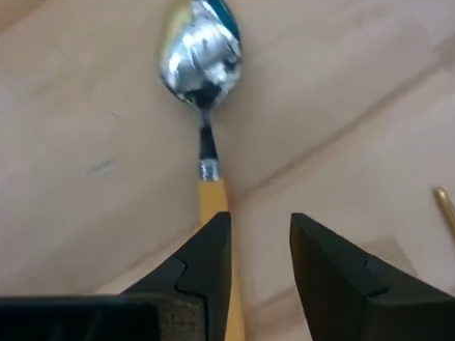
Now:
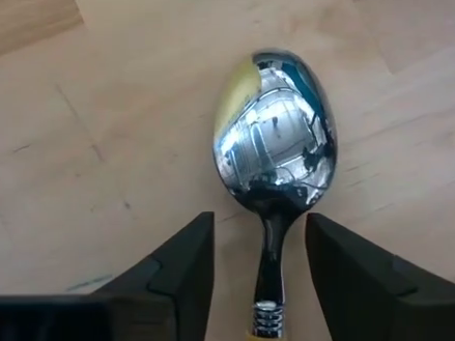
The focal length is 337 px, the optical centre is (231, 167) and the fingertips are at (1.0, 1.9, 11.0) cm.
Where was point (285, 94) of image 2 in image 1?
[211, 22]
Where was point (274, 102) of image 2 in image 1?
[204, 27]
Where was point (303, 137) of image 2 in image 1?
[224, 52]
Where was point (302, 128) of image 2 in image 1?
[223, 45]
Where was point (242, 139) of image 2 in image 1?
[182, 57]
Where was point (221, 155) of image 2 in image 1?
[167, 71]
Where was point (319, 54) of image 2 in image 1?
out of view
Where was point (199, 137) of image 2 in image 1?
[151, 60]
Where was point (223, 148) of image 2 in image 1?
[168, 66]
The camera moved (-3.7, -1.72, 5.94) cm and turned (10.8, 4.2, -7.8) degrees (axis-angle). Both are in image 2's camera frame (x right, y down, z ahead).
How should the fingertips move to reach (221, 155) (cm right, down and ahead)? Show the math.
In image 1: (167, 71)
Lens distortion: small
Corrected for the turn = (167, 71) rotated by (-10.8, -4.2, 7.8) degrees = (153, 127)
Disparity in x = 153 − 221 = -68 px
Pixels from centre = 153 − 231 = -78 px
Depth = (focal length × move right − pixels from centre × move ahead) / disparity = (337 × (-3.7) − (-78) × 5.94) / (-68) = (-1246.9 − (-463.32)) / (-68) = -783.58 / (-68) = 11.5 cm
Right of the camera = (x − centre x) × depth / focal length = (221 − 231) × 11.5 / 337 = -0.3 cm
Down from the camera = (y − centre y) × depth / focal length = (155 − 167) × 11.5 / 337 = -0.4 cm
From the fingertips = (right, down, depth) − fingertips = (-0.3, -0.4, 11.5) − (1.0, 1.9, 11.0) = (-1.3, -2.3, 0.5) cm
Would the fingertips close on that exact spot? no
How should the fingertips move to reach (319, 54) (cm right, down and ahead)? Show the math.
In image 1: out of view, so can't triangulate
Depth by eye ≈ 12.5 cm
Right of the camera = (x − centre x) × depth / focal length = (319 − 231) × 12.5 / 337 = 3.3 cm
Down from the camera = (y − centre y) × depth / focal length = (54 − 167) × 12.5 / 337 = -4.2 cm
From the fingertips = (right, down, depth) − fingertips = (3.3, -4.2, 12.5) − (1.0, 1.9, 11.0) = (2.3, -6.1, 1.5) cm
Would the fingertips close on that exact spot? no
